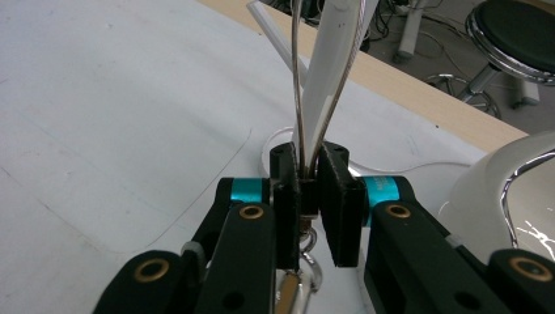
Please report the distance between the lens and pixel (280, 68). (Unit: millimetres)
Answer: 276 millimetres
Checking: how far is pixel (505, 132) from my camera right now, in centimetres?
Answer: 28 centimetres
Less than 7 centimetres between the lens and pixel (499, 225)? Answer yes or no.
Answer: No
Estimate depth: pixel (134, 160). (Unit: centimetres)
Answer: 21 centimetres
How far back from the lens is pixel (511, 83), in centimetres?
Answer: 137 centimetres
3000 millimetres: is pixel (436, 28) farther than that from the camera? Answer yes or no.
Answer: No
